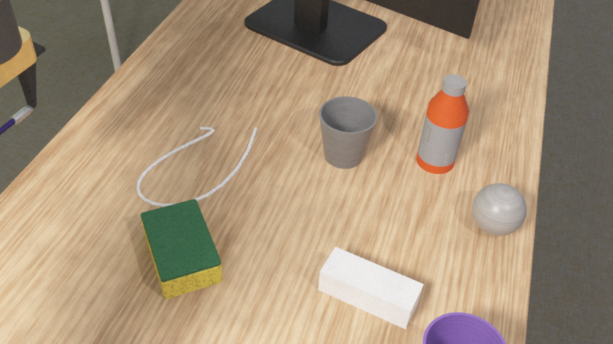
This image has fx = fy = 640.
1. Which would the camera see as farther away: the bottle seen at (443, 127) or the spot at pixel (530, 310)?
spot at pixel (530, 310)
2. What's the distance between the ball seen at (499, 209) and the spot at pixel (469, 17)? Measure in millimeters.
335
3. What's the depth to the spot at pixel (469, 17)? Measure in millimeters.
956
4. Which is closer: the spot at pixel (325, 33), the sponge seen at (181, 248)?
sponge seen at (181, 248)
5. Using depth, how far is the spot at pixel (530, 310) from the spot at pixel (325, 33)? Measure in millimeters.
1159
6. Do you think the spot at pixel (417, 107) or the ball seen at (499, 209) is closer to the camera?
ball seen at (499, 209)
